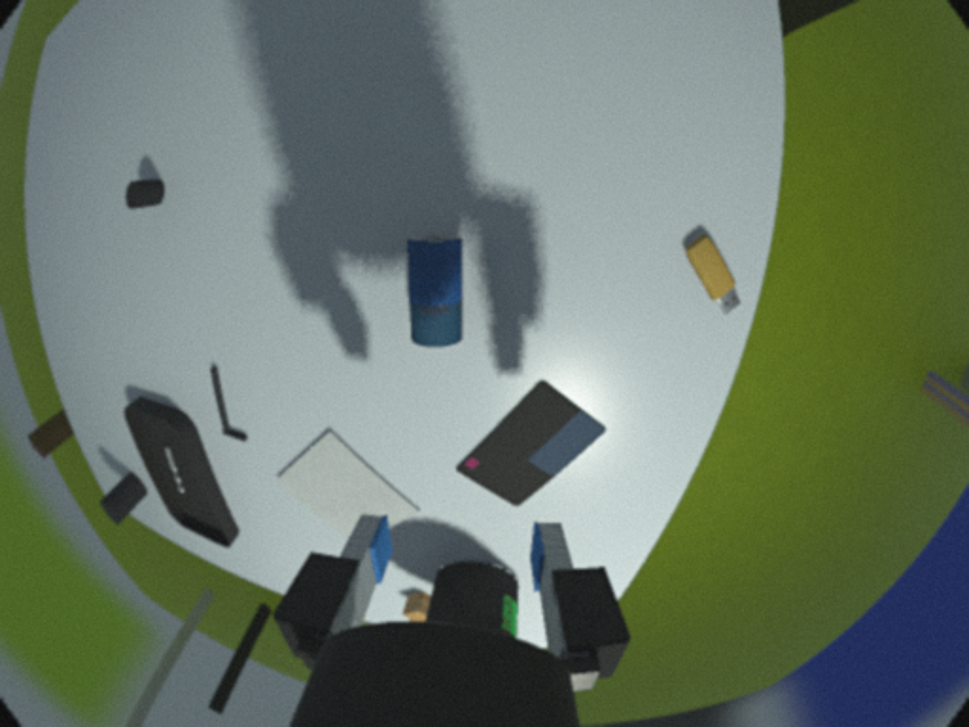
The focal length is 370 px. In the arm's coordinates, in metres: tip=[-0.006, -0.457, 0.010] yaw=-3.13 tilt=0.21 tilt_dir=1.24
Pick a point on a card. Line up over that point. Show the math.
Card: pixel (530, 445)
Where the gripper would land: (479, 434)
Offset right in the image ≈ 0.032 m
Offset up in the image ≈ -0.006 m
Image right, in the arm's axes = (cos(yaw), sin(yaw)) = (cos(-3.13), sin(-3.13)) = (-1.000, -0.012)
Image up, in the arm's axes = (-sin(yaw), cos(yaw)) = (0.012, -1.000)
Move = offset right * image right + offset up * image up = 0.032 * (-1.000, -0.012) + (-0.006) * (0.012, -1.000) = (-0.032, 0.006) m
Goal = tip + move = (-0.006, -0.457) + (-0.032, 0.006) = (-0.038, -0.451) m
Distance to move = sqrt((-0.032)^2 + 0.006^2) = 0.033 m
Already lined up (within 0.02 m)? 0.033 >= 0.02, so no
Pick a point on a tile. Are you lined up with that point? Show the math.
Tile: pixel (343, 487)
Where the gripper would land: (479, 434)
Offset right in the image ≈ -0.100 m
Offset up in the image ≈ -0.058 m
Image right, in the arm's axes = (cos(yaw), sin(yaw)) = (cos(-3.13), sin(-3.13)) = (-1.000, -0.012)
Image up, in the arm's axes = (-sin(yaw), cos(yaw)) = (0.012, -1.000)
Move = offset right * image right + offset up * image up = -0.100 * (-1.000, -0.012) + (-0.058) * (0.012, -1.000) = (0.099, 0.059) m
Goal = tip + move = (-0.006, -0.457) + (0.099, 0.059) = (0.093, -0.398) m
Distance to move = sqrt(0.099^2 + 0.059^2) = 0.115 m
Lined up (within 0.02 m)? 0.115 >= 0.02, so no
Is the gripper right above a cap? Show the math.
Cap: pixel (144, 194)
Where the gripper would land: (479, 434)
Offset right in the image ≈ -0.226 m
Offset up in the image ≈ 0.168 m
Image right, in the arm's axes = (cos(yaw), sin(yaw)) = (cos(-3.13), sin(-3.13)) = (-1.000, -0.012)
Image up, in the arm's axes = (-sin(yaw), cos(yaw)) = (0.012, -1.000)
Move = offset right * image right + offset up * image up = -0.226 * (-1.000, -0.012) + 0.168 * (0.012, -1.000) = (0.228, -0.165) m
Goal = tip + move = (-0.006, -0.457) + (0.228, -0.165) = (0.222, -0.622) m
Distance to move = sqrt(0.228^2 + (-0.165)^2) = 0.281 m
Lined up (within 0.02 m)? 0.281 >= 0.02, so no
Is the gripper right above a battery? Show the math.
Battery: pixel (436, 290)
Where the gripper would land: (479, 434)
Offset right in the image ≈ -0.017 m
Offset up in the image ≈ 0.092 m
Image right, in the arm's axes = (cos(yaw), sin(yaw)) = (cos(-3.13), sin(-3.13)) = (-1.000, -0.012)
Image up, in the arm's axes = (-sin(yaw), cos(yaw)) = (0.012, -1.000)
Move = offset right * image right + offset up * image up = -0.017 * (-1.000, -0.012) + 0.092 * (0.012, -1.000) = (0.018, -0.092) m
Goal = tip + move = (-0.006, -0.457) + (0.018, -0.092) = (0.012, -0.549) m
Distance to move = sqrt(0.018^2 + (-0.092)^2) = 0.094 m
Lined up (within 0.02 m)? 0.094 >= 0.02, so no
